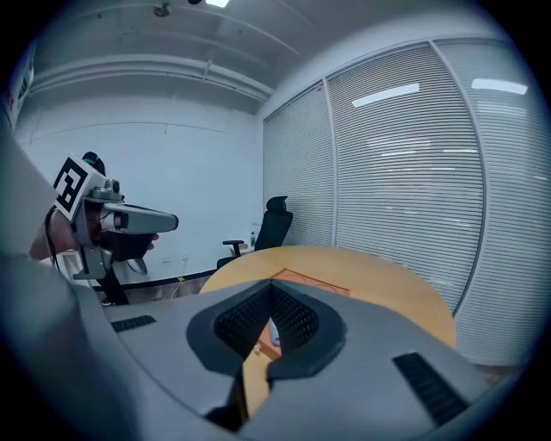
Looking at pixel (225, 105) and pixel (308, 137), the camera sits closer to pixel (308, 137).
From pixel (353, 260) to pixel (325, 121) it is one hundred twenty-two centimetres.
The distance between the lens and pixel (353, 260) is sixty-nine centimetres.
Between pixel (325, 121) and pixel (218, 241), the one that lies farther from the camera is pixel (218, 241).
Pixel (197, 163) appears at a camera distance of one hundred fifty-three centimetres.
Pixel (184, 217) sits one hundred fifty-one centimetres from the camera.
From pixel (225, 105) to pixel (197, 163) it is one hundred ten centimetres.
